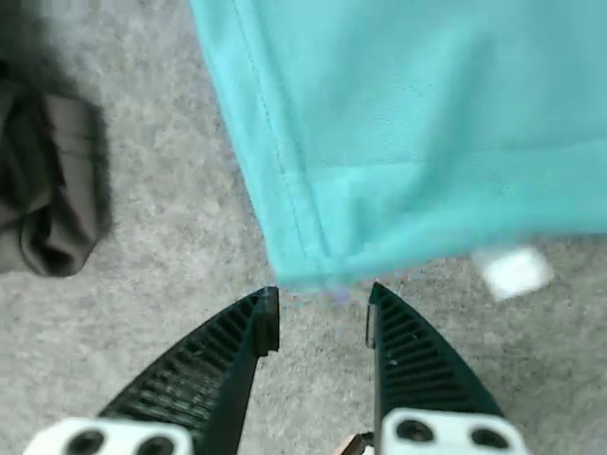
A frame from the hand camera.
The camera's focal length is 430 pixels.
- Which vertical rule-of-thirds line is the dark grey shirt at 47,209 nearer to: right or left?
= left
- If the robot kept only the right half of the image, would the part of the dark grey shirt at 47,209 still be visible?
= no
